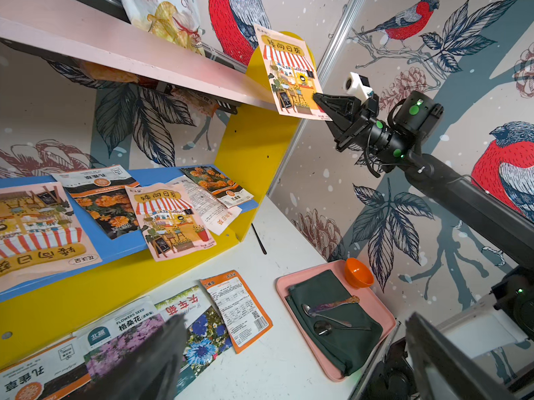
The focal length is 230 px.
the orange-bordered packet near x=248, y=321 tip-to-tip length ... 6.6 inches
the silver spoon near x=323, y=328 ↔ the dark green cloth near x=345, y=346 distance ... 2.6 inches
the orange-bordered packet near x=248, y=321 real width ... 3.5 inches
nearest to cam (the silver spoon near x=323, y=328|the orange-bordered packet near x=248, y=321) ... the orange-bordered packet
